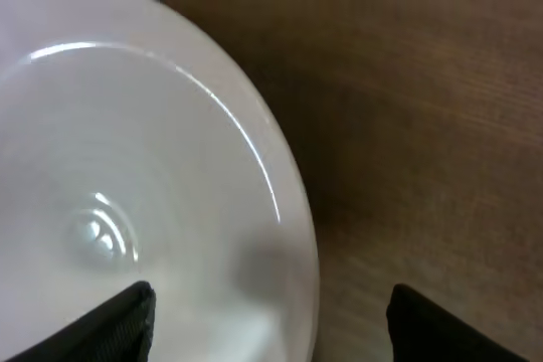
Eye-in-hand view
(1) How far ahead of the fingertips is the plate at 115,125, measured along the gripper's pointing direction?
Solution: Roughly 6.1 centimetres.
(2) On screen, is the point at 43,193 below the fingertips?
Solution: No.
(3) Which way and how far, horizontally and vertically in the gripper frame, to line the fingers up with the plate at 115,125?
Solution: 6.5 centimetres left / 3.5 centimetres up.
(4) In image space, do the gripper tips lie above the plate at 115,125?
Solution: No.
